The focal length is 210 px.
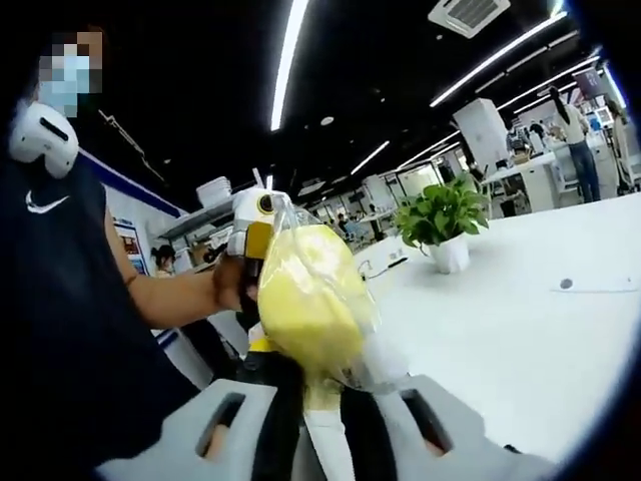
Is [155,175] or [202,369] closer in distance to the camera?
[202,369]

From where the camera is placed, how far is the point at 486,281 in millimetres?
475

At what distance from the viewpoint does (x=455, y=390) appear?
231 mm

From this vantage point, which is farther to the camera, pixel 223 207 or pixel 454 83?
pixel 454 83

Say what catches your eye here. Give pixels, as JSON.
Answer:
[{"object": "clear plastic bag", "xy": [368, 353]}, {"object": "white worktop", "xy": [521, 332]}]

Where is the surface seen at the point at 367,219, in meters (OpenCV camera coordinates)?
(1.271, -0.475, 5.846)

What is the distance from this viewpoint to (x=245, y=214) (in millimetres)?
236

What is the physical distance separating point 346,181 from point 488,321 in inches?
235.20

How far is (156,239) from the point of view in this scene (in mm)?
2053

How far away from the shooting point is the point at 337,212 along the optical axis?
6029 millimetres

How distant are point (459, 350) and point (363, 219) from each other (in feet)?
18.763

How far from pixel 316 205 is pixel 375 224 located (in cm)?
176.0

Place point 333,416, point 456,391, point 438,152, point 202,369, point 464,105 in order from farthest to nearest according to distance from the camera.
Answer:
point 438,152
point 464,105
point 202,369
point 333,416
point 456,391

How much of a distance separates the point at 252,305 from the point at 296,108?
318.4 cm

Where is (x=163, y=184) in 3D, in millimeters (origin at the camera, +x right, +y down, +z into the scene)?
(-2616, -859, 2695)

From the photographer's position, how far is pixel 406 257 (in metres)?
1.098

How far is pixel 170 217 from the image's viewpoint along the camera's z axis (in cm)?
269.6

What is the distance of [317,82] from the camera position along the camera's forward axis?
2.268 meters
